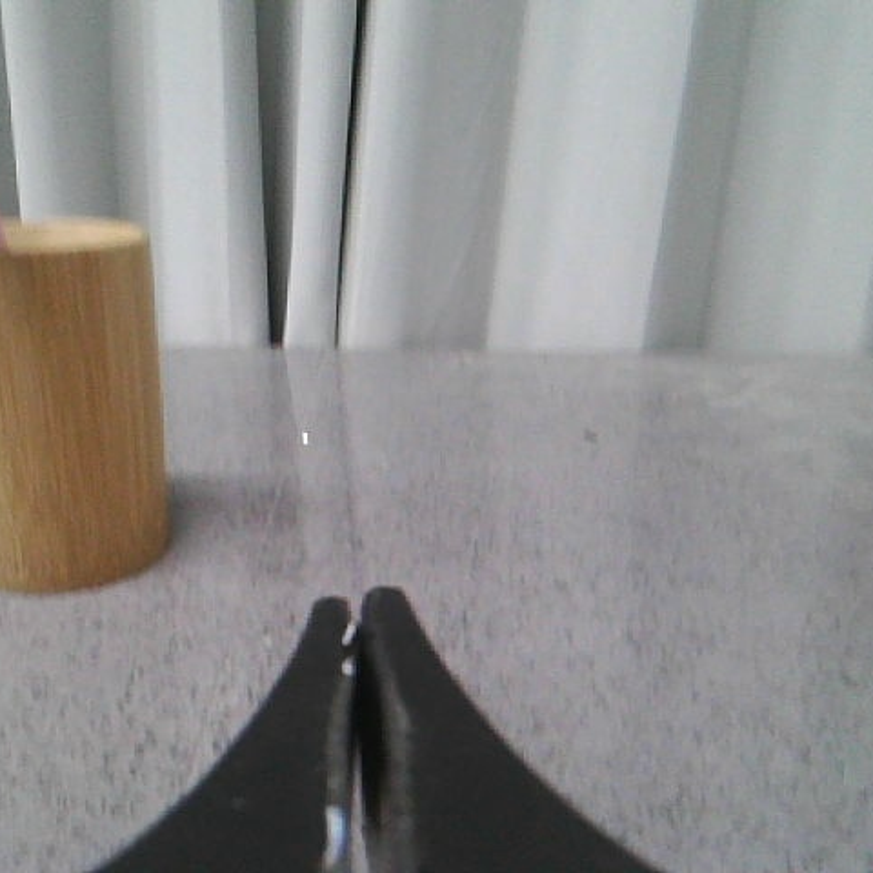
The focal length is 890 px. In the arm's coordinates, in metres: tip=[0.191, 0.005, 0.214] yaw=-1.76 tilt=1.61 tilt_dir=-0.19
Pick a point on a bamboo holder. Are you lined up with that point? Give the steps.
Bamboo holder: pixel (44, 353)
Spot straight below the gripper: below the image
Gap right in the image ≈ -0.114 m
Gap up in the image ≈ 0.202 m
Image right, in the arm's axes = (cos(yaw), sin(yaw)) = (cos(-1.76), sin(-1.76)) = (-0.188, -0.982)
Image up, in the arm's axes = (-sin(yaw), cos(yaw)) = (0.982, -0.188)
Move = gap right × image right + gap up × image up = -0.114 × (-0.188, -0.982) + 0.202 × (0.982, -0.188) = (0.220, 0.074) m
New position = tip + move = (0.191, 0.005) + (0.220, 0.074) = (0.411, 0.079) m
Distance to move = √(0.220² + 0.074²) = 0.232 m
Lined up (within 0.02 m)? 0.232 ≥ 0.02, so no
